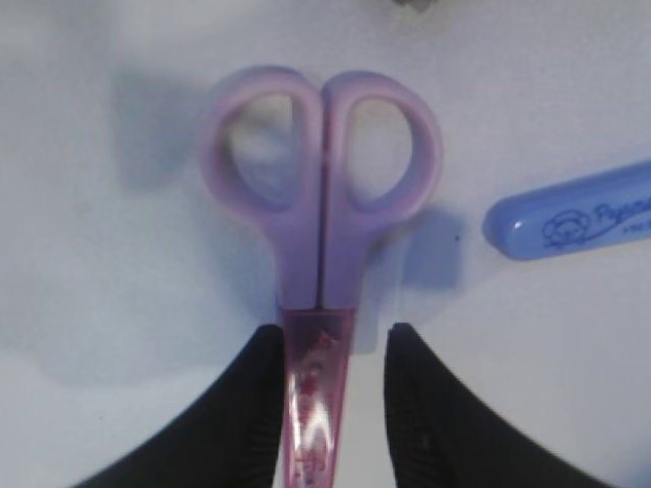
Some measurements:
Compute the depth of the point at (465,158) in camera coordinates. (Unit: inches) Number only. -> 4.7
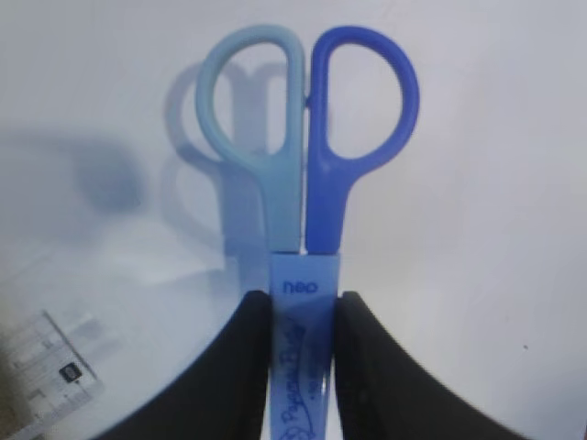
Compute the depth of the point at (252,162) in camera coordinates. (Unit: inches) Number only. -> 4.3
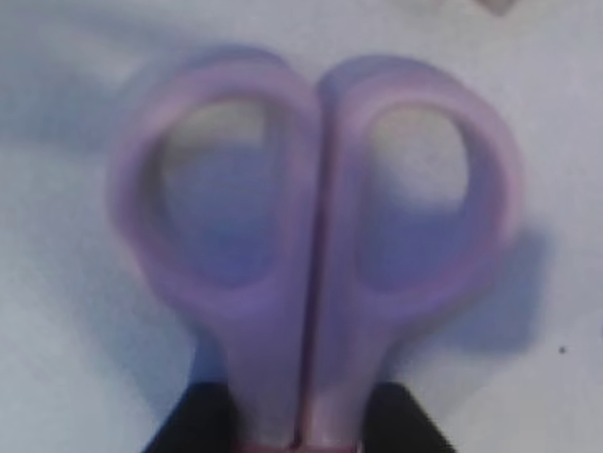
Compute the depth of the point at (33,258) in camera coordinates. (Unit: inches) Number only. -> 4.2
